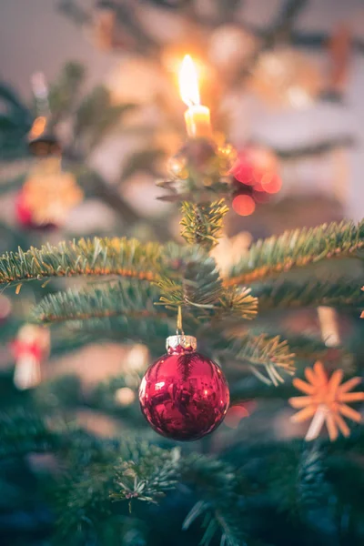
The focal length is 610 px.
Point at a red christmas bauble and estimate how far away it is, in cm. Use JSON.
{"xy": [184, 392], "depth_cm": 43.3}
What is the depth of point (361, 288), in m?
0.51
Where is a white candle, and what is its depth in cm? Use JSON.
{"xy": [193, 102], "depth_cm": 47.0}
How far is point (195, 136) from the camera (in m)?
0.46
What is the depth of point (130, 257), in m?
0.48
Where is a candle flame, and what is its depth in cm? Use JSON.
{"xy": [188, 82], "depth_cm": 46.9}
